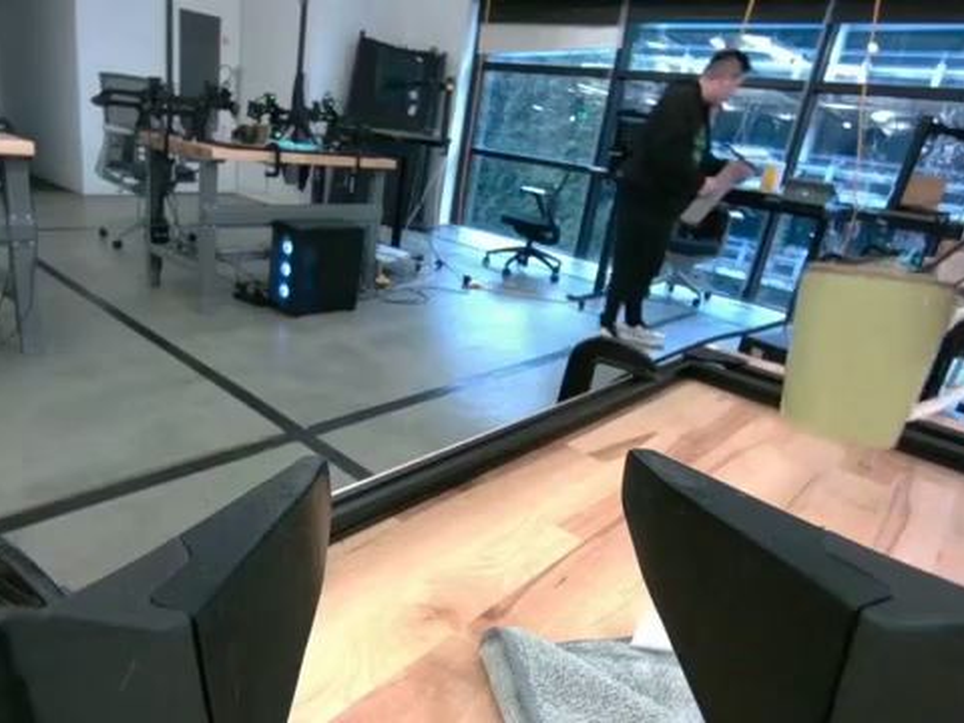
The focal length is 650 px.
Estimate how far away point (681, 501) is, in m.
0.09
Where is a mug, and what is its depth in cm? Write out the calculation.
Location: (874, 320)
Edge pixels: (884, 447), (911, 273)
Apparent span = √((911 − 884)² + (447 − 273)²) = 176 px
Actual span ≈ 12.7 cm
Depth = focal length × actual span ÷ apparent span = 650 × 12.7 ÷ 176 = 46.9 cm
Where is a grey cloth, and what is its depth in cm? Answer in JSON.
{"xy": [589, 681], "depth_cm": 28.4}
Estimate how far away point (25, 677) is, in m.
0.04
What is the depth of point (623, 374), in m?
0.73
